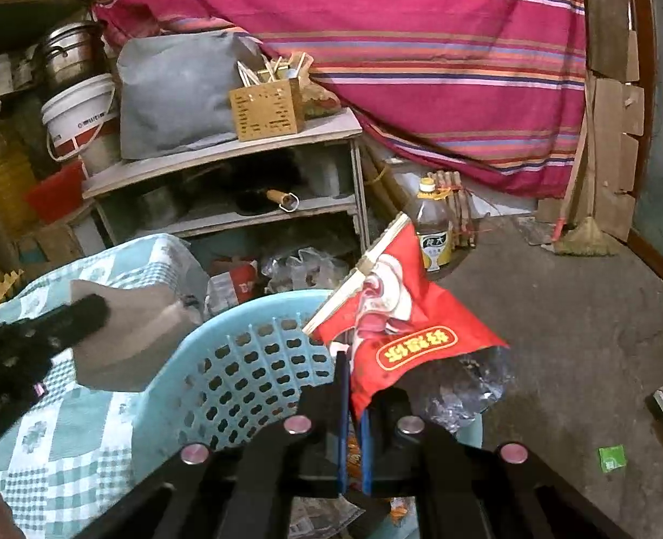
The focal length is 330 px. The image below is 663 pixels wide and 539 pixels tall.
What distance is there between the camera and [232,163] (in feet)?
3.381

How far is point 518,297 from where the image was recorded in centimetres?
96.8

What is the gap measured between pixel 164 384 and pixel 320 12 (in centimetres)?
104.0

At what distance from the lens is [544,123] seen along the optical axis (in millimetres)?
1004

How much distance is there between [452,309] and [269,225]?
969 mm

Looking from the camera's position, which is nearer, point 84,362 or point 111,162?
point 84,362

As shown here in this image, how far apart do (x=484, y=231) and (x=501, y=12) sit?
0.903m

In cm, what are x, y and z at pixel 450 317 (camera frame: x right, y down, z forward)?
(4.6, 1.8, 12.2)

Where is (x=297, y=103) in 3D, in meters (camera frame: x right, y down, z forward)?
(-0.083, -0.384, 0.702)

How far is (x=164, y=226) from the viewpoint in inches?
36.11

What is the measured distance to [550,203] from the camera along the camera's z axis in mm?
1220

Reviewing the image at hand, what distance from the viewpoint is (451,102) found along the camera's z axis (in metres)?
0.970

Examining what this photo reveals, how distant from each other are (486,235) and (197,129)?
1.148 m

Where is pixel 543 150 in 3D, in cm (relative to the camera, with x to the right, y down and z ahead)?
(83.4, -48.0, 107.0)

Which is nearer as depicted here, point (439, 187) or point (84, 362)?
point (84, 362)

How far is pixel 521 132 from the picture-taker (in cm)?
103.2

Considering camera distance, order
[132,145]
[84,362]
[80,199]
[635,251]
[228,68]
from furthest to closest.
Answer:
[635,251] > [132,145] > [80,199] > [228,68] > [84,362]

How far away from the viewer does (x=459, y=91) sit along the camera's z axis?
0.947 m

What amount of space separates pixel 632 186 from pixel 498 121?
0.687 m

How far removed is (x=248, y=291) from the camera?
1031 mm

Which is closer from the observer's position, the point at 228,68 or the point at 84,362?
the point at 84,362

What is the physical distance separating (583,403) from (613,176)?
1012 millimetres

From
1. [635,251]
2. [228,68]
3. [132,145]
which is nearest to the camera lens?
[228,68]
